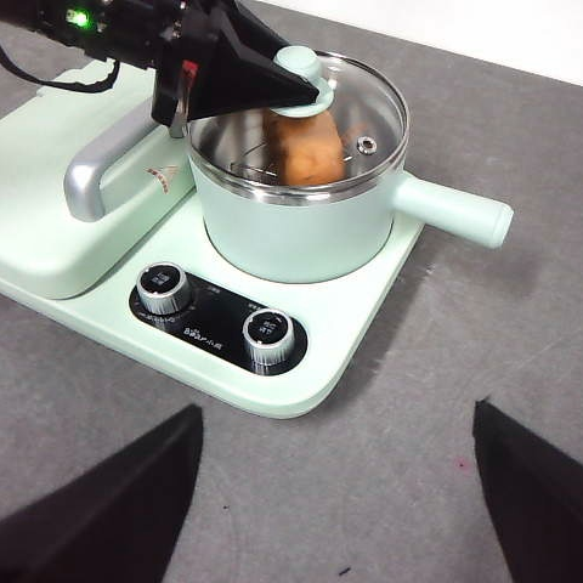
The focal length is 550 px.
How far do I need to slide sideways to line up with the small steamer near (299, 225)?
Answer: 2.5 centimetres to the left, approximately.
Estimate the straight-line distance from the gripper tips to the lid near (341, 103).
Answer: approx 32.6 centimetres
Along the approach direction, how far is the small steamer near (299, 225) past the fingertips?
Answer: Estimated 24.2 centimetres.
